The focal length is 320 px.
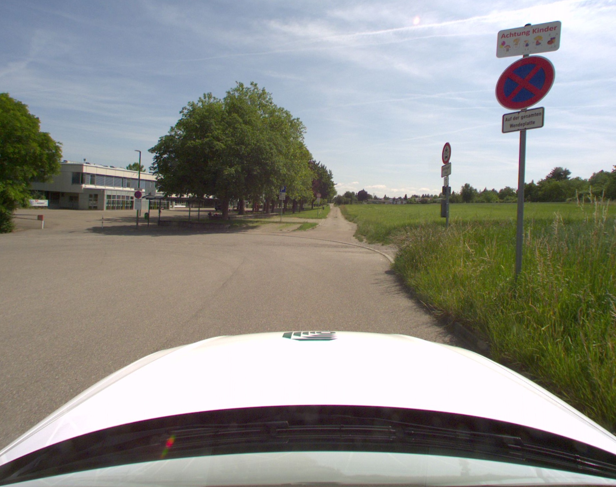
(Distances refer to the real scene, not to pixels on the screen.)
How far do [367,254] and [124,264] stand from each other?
25.6 feet

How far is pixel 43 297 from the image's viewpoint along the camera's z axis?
603 cm

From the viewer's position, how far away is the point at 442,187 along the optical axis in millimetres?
8861

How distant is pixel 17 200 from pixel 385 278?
25118mm

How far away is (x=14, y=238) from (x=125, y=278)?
58.2 ft

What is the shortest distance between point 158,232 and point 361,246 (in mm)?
16530

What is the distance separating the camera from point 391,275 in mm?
7637

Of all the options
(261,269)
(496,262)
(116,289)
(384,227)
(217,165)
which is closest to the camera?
(496,262)

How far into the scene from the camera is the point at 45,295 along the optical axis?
619cm

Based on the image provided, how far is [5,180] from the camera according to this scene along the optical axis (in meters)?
19.8

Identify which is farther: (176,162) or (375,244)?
(176,162)

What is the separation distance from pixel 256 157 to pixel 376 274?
1883cm

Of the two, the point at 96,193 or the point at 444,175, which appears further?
the point at 96,193

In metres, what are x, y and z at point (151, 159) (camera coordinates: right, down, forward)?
(-12.98, -6.85, 26.19)

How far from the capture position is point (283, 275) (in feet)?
25.4

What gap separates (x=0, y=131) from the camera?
842 inches

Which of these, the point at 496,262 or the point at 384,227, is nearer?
the point at 496,262

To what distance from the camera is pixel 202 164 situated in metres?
28.7

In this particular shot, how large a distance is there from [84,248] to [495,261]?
15609 millimetres

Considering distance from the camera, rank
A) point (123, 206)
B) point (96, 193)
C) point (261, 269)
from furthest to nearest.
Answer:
point (123, 206) → point (96, 193) → point (261, 269)

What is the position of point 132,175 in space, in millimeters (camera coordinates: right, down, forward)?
(-36940, -14076, 66493)

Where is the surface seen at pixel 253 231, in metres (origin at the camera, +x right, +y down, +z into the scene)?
(-4.05, -0.95, 23.95)

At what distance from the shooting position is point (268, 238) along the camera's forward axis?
60.5ft
